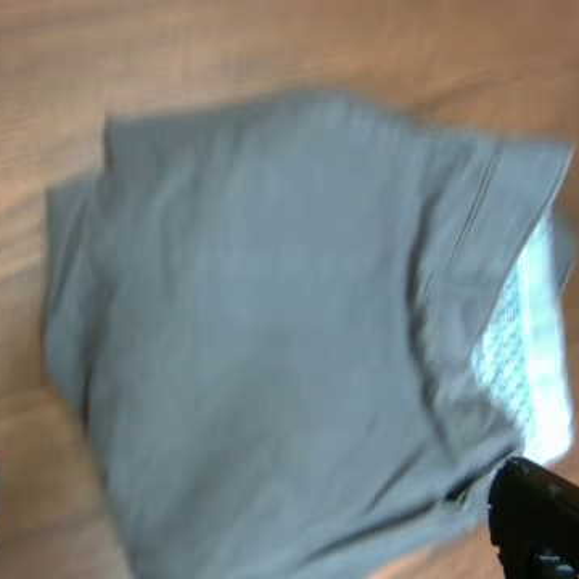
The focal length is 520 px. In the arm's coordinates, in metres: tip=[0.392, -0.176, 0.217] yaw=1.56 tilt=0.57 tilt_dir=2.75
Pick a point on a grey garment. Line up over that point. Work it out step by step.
Grey garment: at (287, 240)
Where the gripper would land: (166, 383)
Error right in the image: about 0.062 m
Error up in the image: about 0.073 m
Image right, in the arm's axes = (cos(yaw), sin(yaw)) = (cos(1.56), sin(1.56)) = (0.011, 1.000)
Image up, in the arm's axes = (-sin(yaw), cos(yaw)) = (-1.000, 0.011)
Move = error right * image right + error up * image up = 0.062 * (0.011, 1.000) + 0.073 * (-1.000, 0.011) = (-0.072, 0.063) m
Goal = tip + move = (0.392, -0.176) + (-0.072, 0.063) = (0.320, -0.113) m
Length of the move = sqrt((-0.072)^2 + 0.063^2) = 0.096 m
Lined up before the move (within 0.02 m)? 0.096 >= 0.02, so no
